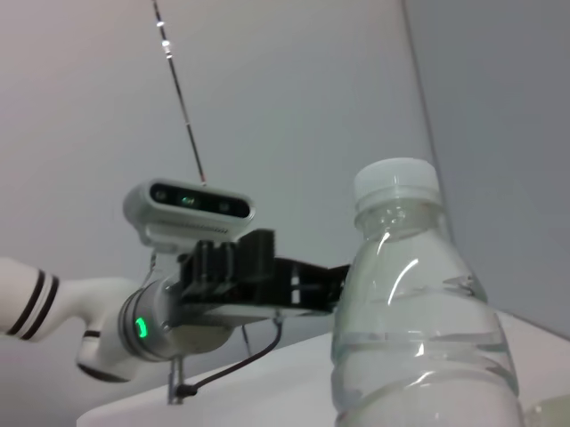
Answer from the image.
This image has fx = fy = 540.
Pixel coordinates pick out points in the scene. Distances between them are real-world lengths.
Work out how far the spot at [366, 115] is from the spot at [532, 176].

Roughly 282 mm.

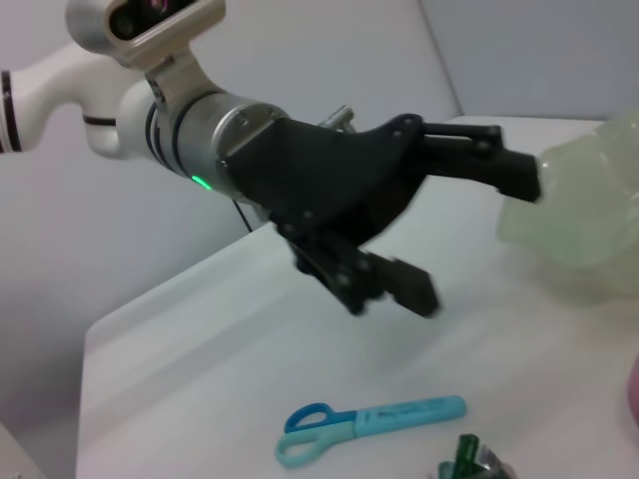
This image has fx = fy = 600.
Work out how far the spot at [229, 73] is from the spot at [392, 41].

Roughly 232 mm.

